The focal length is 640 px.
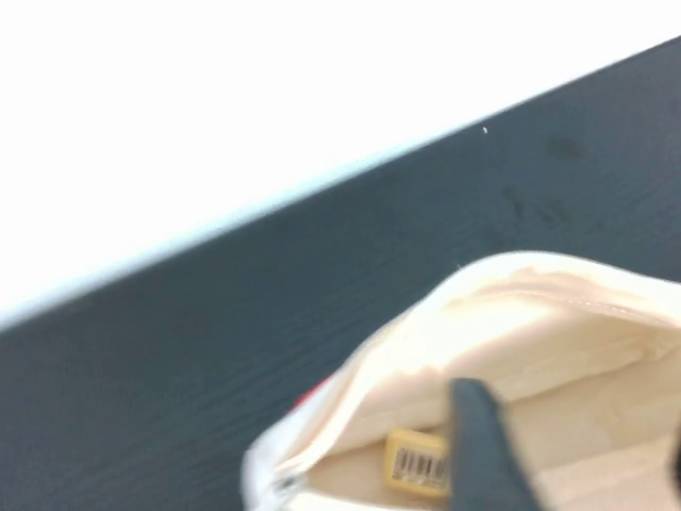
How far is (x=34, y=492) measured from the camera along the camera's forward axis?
30.5cm

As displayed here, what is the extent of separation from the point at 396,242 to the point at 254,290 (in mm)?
84

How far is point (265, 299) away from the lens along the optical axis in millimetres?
345

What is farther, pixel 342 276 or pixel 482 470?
pixel 342 276

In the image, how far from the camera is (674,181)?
14.64 inches

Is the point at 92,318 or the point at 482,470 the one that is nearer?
the point at 482,470

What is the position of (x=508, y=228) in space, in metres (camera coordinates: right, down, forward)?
(0.097, -0.020, 0.364)

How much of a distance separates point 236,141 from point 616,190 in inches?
8.52

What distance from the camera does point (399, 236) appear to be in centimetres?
36.4

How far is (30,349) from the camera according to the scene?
338mm

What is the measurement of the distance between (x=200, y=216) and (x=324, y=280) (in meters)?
0.079

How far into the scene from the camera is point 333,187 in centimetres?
38.6

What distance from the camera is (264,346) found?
33.2cm

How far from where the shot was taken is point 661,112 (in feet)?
1.298

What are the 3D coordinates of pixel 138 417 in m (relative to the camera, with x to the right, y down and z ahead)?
(-0.097, 0.076, 0.318)

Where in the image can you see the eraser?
(417,464)

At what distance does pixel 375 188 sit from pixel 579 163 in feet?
0.397

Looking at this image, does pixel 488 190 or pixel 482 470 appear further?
pixel 488 190
